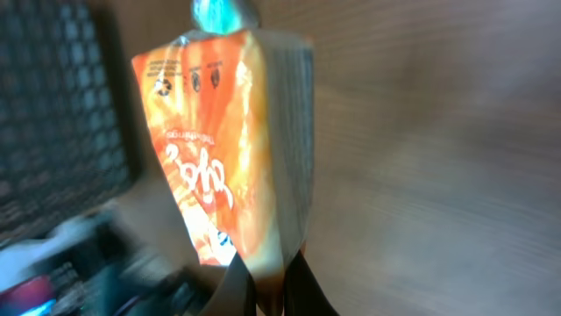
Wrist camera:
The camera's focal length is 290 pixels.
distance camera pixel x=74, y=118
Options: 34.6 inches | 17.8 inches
17.8 inches
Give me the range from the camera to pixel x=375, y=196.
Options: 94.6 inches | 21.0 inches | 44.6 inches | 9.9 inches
9.9 inches
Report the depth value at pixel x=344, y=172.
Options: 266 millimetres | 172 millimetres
266 millimetres
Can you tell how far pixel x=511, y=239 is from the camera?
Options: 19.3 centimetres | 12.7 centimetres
19.3 centimetres
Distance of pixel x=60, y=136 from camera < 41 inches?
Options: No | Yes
Yes
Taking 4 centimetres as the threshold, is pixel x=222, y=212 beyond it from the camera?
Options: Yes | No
Yes
